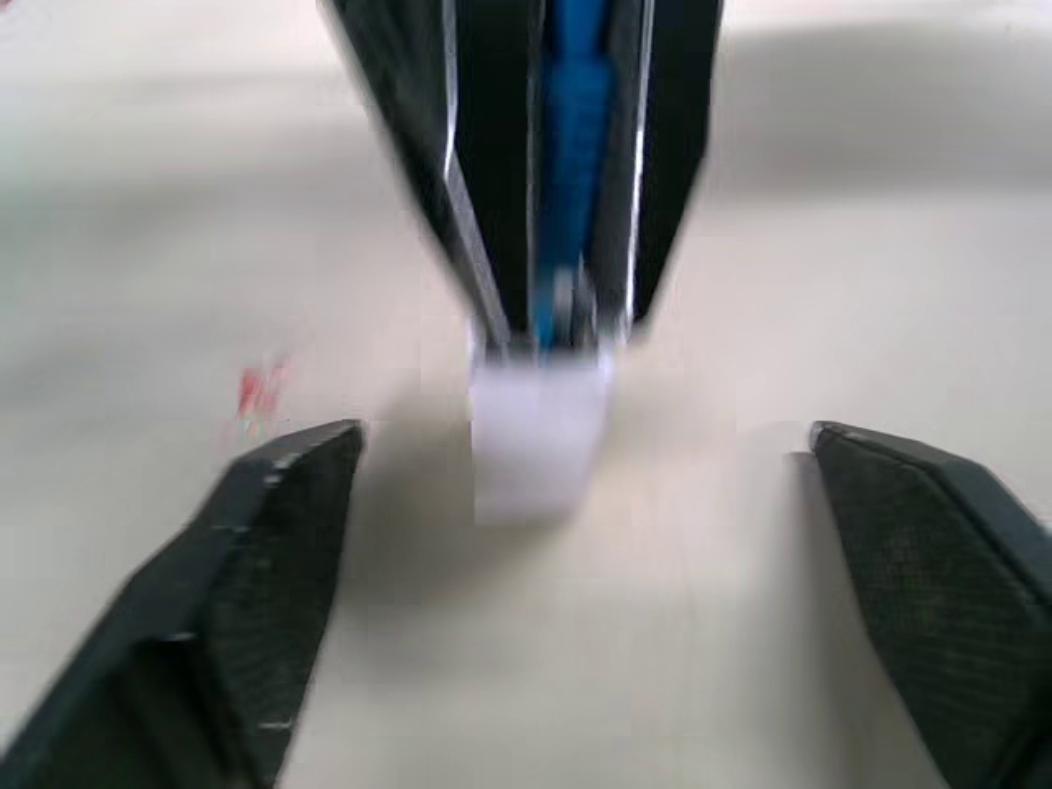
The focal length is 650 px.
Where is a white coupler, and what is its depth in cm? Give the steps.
Pixel: (538, 431)
Edges: (471, 436), (604, 433)
Size in pixels = √((604 - 471)² + (436 - 433)²) = 133 px
True size ≈ 1.8 cm
Distance = focal length × true size / size in pixels = 650 × 1.8 / 133 = 8.8 cm
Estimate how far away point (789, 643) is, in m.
0.087
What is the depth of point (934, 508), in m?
0.069
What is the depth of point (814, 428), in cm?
10.3
